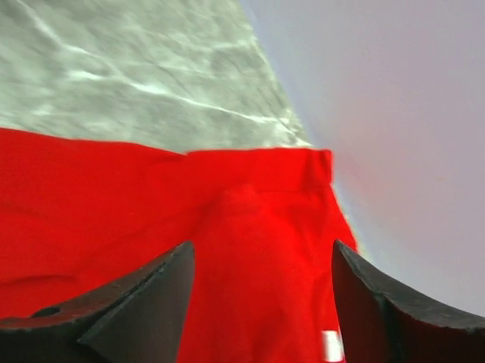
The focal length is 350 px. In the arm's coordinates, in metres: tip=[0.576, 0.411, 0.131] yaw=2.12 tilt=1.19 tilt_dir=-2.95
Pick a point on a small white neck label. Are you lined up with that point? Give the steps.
Small white neck label: at (333, 346)
Where the gripper would land if it went straight down: (169, 256)
Error right in the picture ≈ 0.154 m
Error up in the picture ≈ -0.076 m
Picture right, in the arm's axes = (cos(yaw), sin(yaw)) = (cos(2.12), sin(2.12)) = (-0.522, 0.853)
Picture up, in the arm's axes = (-sin(yaw), cos(yaw)) = (-0.853, -0.522)
Move = error right × picture right + error up × picture up = 0.154 × (-0.522, 0.853) + (-0.076) × (-0.853, -0.522) = (-0.016, 0.171) m
Target = tip + move = (0.576, 0.411) + (-0.016, 0.171) = (0.560, 0.582) m
Distance to move = √((-0.016)² + 0.171²) = 0.172 m
Lined up (within 0.02 m)? 0.172 ≥ 0.02, so no
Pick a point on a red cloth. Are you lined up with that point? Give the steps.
Red cloth: at (80, 211)
Where the gripper would land if it went straight down: (169, 256)
Error right in the picture ≈ -0.054 m
Error up in the picture ≈ 0.025 m
Picture right, in the arm's axes = (cos(yaw), sin(yaw)) = (cos(2.12), sin(2.12)) = (-0.522, 0.853)
Picture up, in the arm's axes = (-sin(yaw), cos(yaw)) = (-0.853, -0.522)
Move = error right × picture right + error up × picture up = -0.054 × (-0.522, 0.853) + 0.025 × (-0.853, -0.522) = (0.007, -0.059) m
Target = tip + move = (0.576, 0.411) + (0.007, -0.059) = (0.583, 0.352) m
Distance to move = √(0.007² + (-0.059)²) = 0.059 m
Lined up (within 0.02 m)? 0.059 ≥ 0.02, so no
